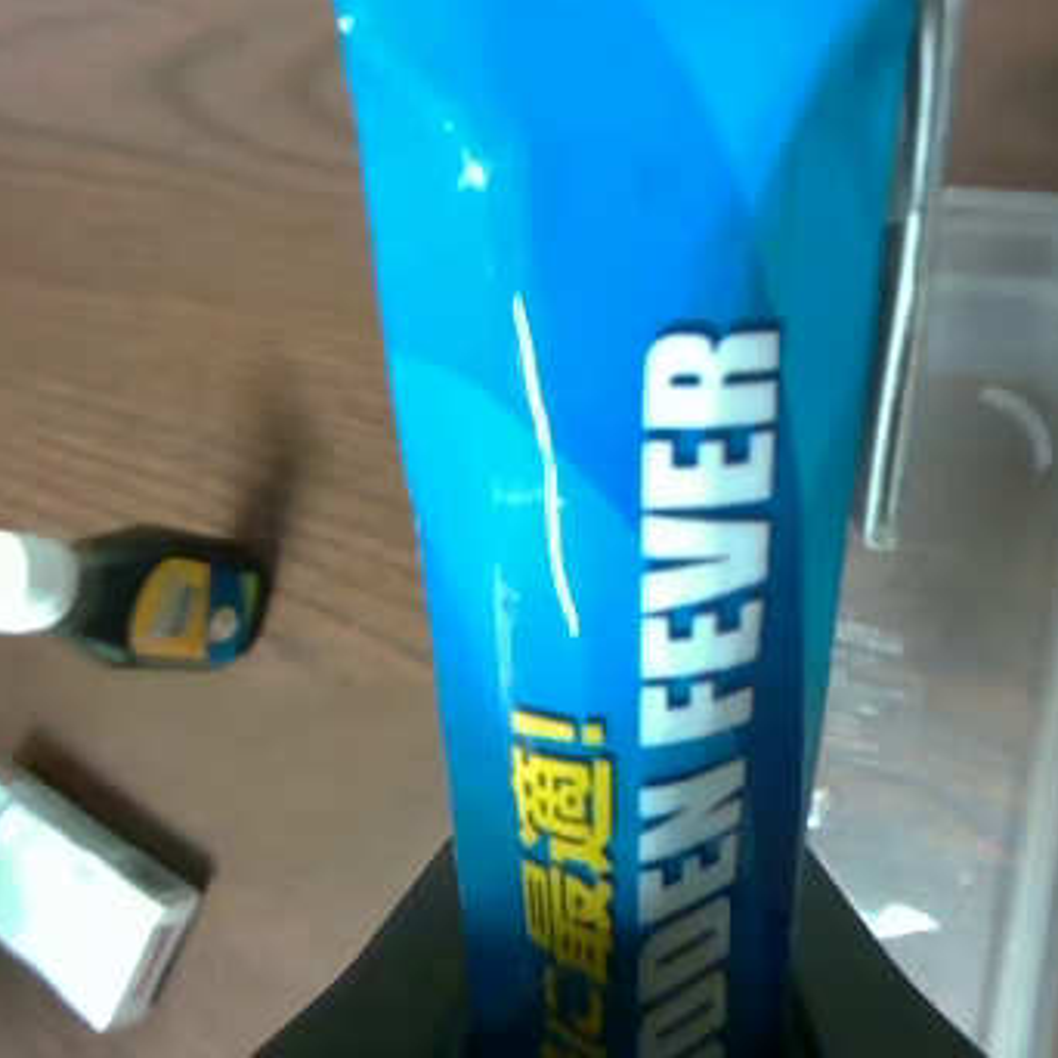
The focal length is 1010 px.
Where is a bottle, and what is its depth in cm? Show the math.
Pixel: (146, 592)
Edges: (108, 533), (108, 660)
Apparent span = 660 - 533 = 127 px
True span ≈ 4.3 cm
Depth = focal length · true span / apparent span = 1010 · 4.3 / 127 = 34.2 cm
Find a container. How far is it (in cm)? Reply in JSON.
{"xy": [979, 610], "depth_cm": 30.8}
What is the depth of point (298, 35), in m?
0.455
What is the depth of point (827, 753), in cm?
31.5
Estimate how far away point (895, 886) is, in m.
0.302
